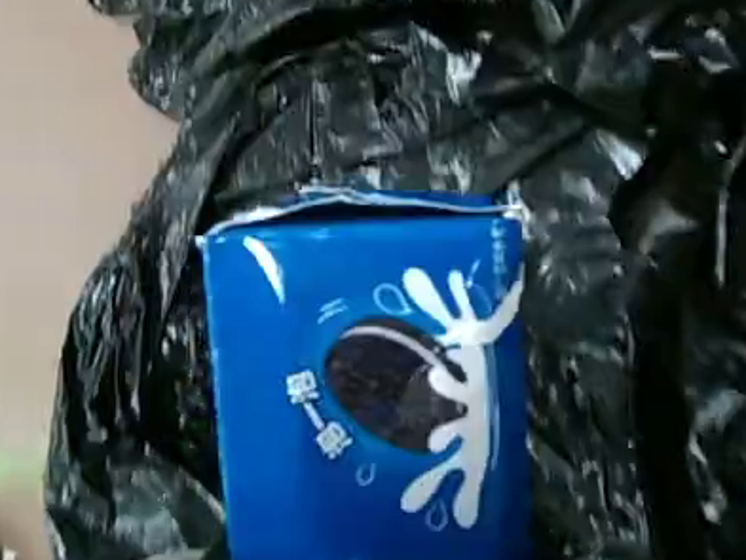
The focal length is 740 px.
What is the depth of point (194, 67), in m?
0.299
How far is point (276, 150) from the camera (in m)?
0.290
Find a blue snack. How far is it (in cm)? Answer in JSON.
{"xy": [365, 437], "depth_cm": 10.0}
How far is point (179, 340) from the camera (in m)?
0.322
